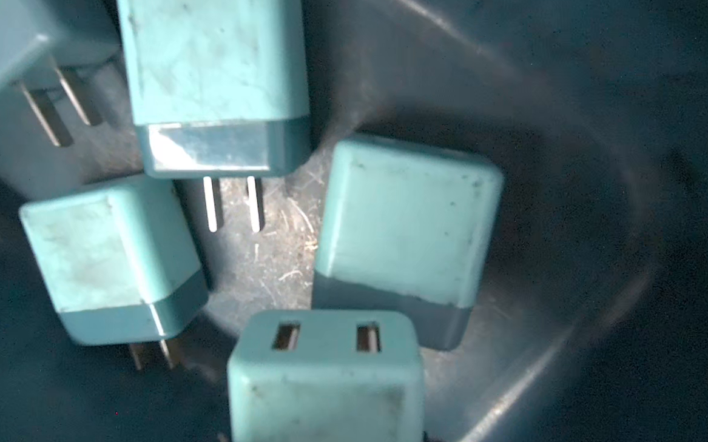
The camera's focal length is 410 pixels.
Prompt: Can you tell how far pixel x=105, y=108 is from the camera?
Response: 12.7 cm

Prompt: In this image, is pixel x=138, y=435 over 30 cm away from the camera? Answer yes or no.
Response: no

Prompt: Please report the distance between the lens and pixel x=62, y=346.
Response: 12.7 cm

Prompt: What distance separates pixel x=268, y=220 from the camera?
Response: 13.4 cm

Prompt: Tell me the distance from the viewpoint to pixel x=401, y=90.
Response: 12.0 cm

